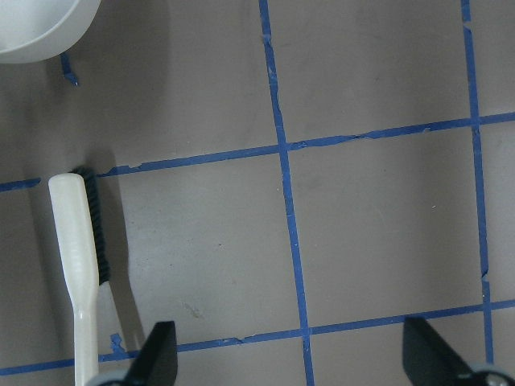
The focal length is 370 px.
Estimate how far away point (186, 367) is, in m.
0.490
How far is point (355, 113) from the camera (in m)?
0.454
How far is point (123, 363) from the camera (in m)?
0.489
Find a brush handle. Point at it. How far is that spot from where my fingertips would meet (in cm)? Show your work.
Where the fingertips would meet: at (286, 327), depth ≈ 16.0 cm
Brush handle: at (70, 208), depth ≈ 41.3 cm
Ahead = object depth - fingertip depth = 41.3 - 16.0 = 25.3 cm
Right of the fingertips ≈ -22.0 cm
Down from the fingertips ≈ -4.0 cm
Total distance = √(ahead² + right² + down²) = √(25.3² + (-22.0)² + (-4.0)²) = 33.8 cm
